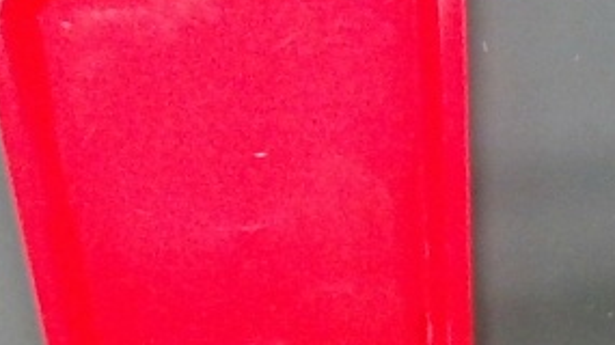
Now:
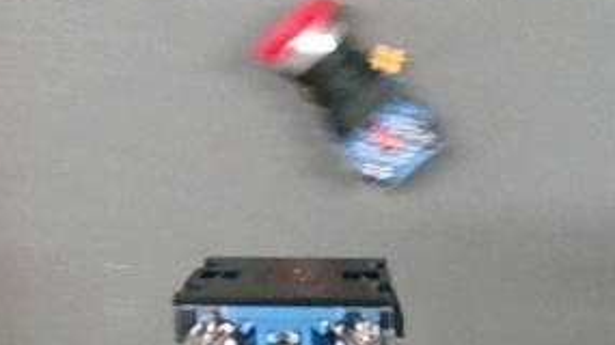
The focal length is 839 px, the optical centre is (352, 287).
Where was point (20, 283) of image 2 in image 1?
[549, 205]
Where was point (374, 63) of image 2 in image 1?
out of view
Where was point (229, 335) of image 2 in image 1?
out of view
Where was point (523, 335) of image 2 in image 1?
out of view
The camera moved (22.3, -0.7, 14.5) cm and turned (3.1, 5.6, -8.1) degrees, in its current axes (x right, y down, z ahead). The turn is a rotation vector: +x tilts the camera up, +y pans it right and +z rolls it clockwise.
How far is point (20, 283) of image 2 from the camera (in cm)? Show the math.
Match in image 1: (549, 205)
Lens distortion: small
Without the rotation = (549, 205) rotated by (-3.1, -5.6, 8.1) degrees = (470, 274)
Shift in x = 470 - 20 = 450 px
Pixels from centre = 470 - 352 = 118 px
Depth = (focal length * move right - pixels from centre * move ahead) / shift = (839 * 22.3 - 118 * 14.5) / 450 = (18709.7 - 1711) / 450 = 16998.7 / 450 = 37.8 cm
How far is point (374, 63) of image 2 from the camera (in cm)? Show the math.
Match in image 1: out of view, so can't triangulate
Estimated depth: about 32.8 cm
